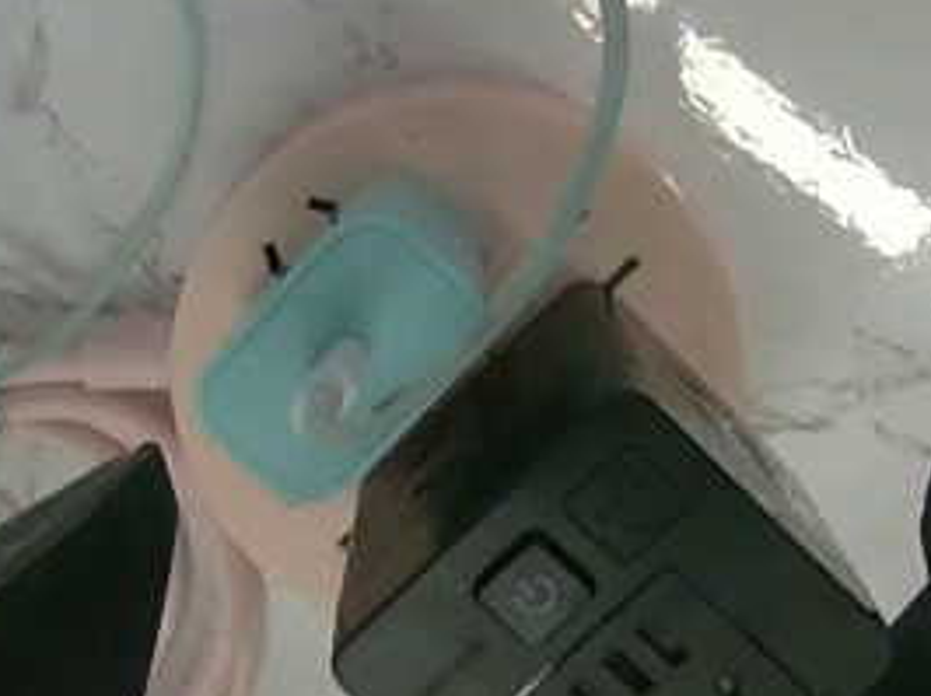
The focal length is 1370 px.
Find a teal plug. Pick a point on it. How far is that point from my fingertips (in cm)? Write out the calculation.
Where the fingertips would meet: pixel (543, 488), depth ≈ 14.9 cm
Teal plug: pixel (376, 309), depth ≈ 19.1 cm
Forward = object depth - fingertip depth = 19.1 - 14.9 = 4.2 cm
Right of the fingertips ≈ -2.4 cm
Down from the fingertips ≈ -1.9 cm
Distance = √(forward² + right² + down²) = √(4.2² + (-2.4)² + (-1.9)²) = 5.2 cm
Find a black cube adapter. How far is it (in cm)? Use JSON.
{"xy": [603, 610], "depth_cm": 18.5}
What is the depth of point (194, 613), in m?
0.278
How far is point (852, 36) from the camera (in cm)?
25.7
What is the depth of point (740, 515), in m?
0.183
